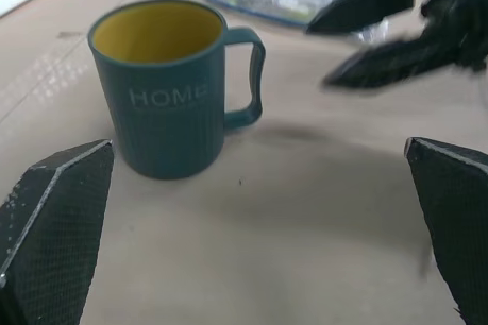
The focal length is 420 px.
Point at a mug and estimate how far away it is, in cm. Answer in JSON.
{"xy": [167, 89], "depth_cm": 22.4}
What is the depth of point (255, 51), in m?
0.265
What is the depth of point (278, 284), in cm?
20.8
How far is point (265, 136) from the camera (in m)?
0.283
